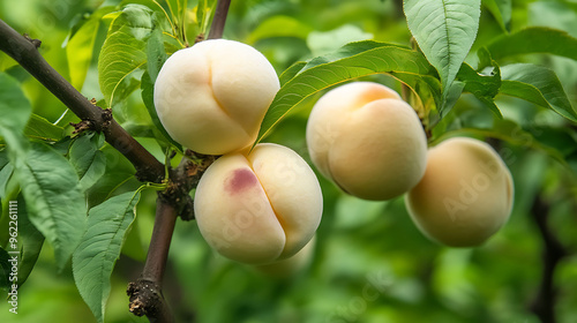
Are the camera and the pale yellow fruit @ column 259, row 204 separated by more than 90cm? (Y/N)
=> N
How far into the scene is the branch node @ column 143, row 298, counting from the camera (cm)? No need to be exact.
=> About 50cm
How much extra distance from the camera does point column 530, row 35 have compared with point column 230, row 170 (cm)? No need to be exact.
=> About 11cm
